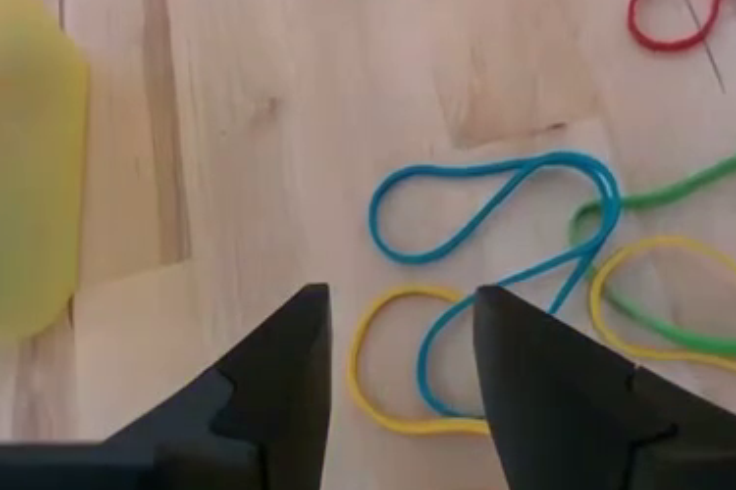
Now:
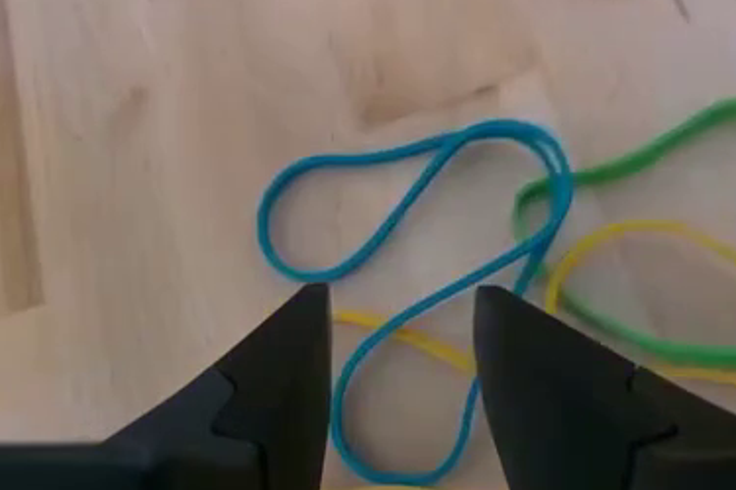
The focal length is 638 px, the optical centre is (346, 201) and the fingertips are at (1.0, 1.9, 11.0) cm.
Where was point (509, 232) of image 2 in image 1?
[566, 238]
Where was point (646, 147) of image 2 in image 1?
[681, 183]
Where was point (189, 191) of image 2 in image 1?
[313, 183]
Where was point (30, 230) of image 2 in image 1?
[182, 200]
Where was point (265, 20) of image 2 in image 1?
[383, 54]
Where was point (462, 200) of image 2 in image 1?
[532, 211]
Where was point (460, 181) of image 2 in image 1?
[532, 196]
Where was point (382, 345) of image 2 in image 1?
[461, 315]
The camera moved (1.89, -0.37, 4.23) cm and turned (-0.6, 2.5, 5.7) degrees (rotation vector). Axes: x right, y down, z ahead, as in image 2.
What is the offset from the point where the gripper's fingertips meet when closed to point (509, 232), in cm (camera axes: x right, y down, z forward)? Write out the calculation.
Same point in image 1: (566, 238)
Lens distortion: small
Without the rotation = (566, 238) rotated by (0.6, -2.5, -5.7) degrees = (537, 210)
Parallax in x = 537 - 509 = 28 px
Pixels from centre = 537 - 346 = 191 px
Depth = (focal length × move right - pixels from centre × move ahead) / parallax = (638 × 1.89 - 191 × 4.23) / 28 = (1205.82 - 807.93) / 28 = 397.89 / 28 = 14.2 cm
Right of the camera = (x - centre x) × depth / focal length = (509 - 346) × 14.2 / 638 = 3.6 cm
Down from the camera = (y - centre y) × depth / focal length = (232 - 201) × 14.2 / 638 = 0.7 cm
From the fingertips = (right, down, depth) - fingertips = (3.6, 0.7, 14.2) - (1.0, 1.9, 11.0) = (2.6, -1.2, 3.2) cm
Between the fingers? no
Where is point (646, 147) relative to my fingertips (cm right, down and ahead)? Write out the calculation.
Same point in image 1: (681, 183)
Lens distortion: small
Without the rotation = (681, 183) rotated by (0.6, -2.5, -5.7) degrees = (643, 146)
Parallax in x = 643 - 646 = -3 px, too small to triangulate
Depth ≈ 13.3 cm
Right of the camera = (x - centre x) × depth / focal length = (646 - 346) × 13.3 / 638 = 6.3 cm
Down from the camera = (y - centre y) × depth / focal length = (147 - 201) × 13.3 / 638 = -1.1 cm
From the fingertips = (right, down, depth) - fingertips = (6.3, -1.1, 13.3) - (1.0, 1.9, 11.0) = (5.3, -3.0, 2.3) cm
Between the fingers? no
